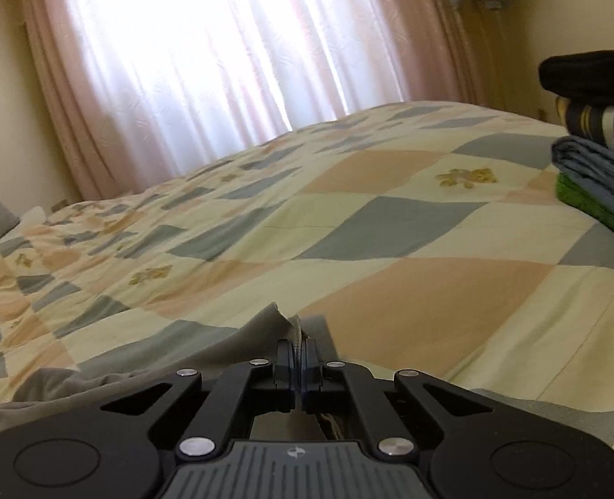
Depth to the spot at pixel (243, 444), please. Measure in cm. Answer in a sentence. The z-distance from the camera to the spot at pixel (243, 444) is 5.5 cm.
How far from the camera would you say the spot at pixel (53, 172) is, in cm? Answer in a sentence. The spot at pixel (53, 172) is at a depth of 180.2 cm.
quick q: the spot at pixel (414, 151) under 20 cm from the cam? Answer yes or no. No
Which has the larger depth value, the spot at pixel (71, 152) or the spot at pixel (392, 389)? Answer in a sentence. Of the spot at pixel (71, 152) and the spot at pixel (392, 389), the more distant from the viewpoint is the spot at pixel (71, 152).
Checking: how far is the spot at pixel (220, 18) from my camera right now, in cm? Answer in a sentence. Measured from the camera, the spot at pixel (220, 18) is 156.9 cm away.
What distance is there between the spot at pixel (220, 18) and the spot at pixel (414, 151), in cm? Answer in a sentence. The vector from the spot at pixel (220, 18) to the spot at pixel (414, 151) has a length of 176.2 cm.
What's the z-distance of the spot at pixel (569, 208) from the camera, in cm? Answer in a sentence. The spot at pixel (569, 208) has a depth from the camera of 26.9 cm.
Q: distance between the spot at pixel (53, 172) and the spot at pixel (71, 152), in cm? Answer in a sentence. A straight line from the spot at pixel (53, 172) to the spot at pixel (71, 152) would be 19.2 cm long.
